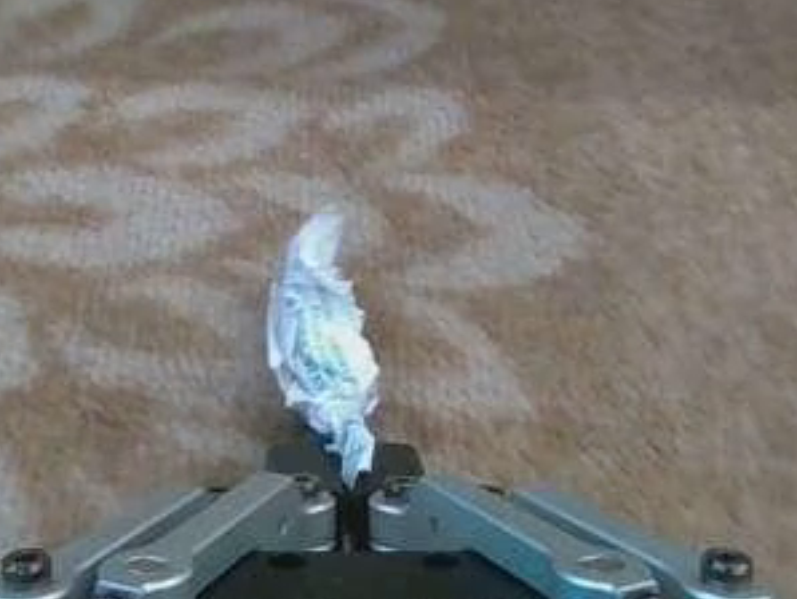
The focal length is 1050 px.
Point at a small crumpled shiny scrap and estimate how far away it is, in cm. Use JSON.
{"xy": [319, 335], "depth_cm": 22.2}
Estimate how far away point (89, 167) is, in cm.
28.1
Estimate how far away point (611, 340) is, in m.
0.248
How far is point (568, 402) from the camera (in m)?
0.235
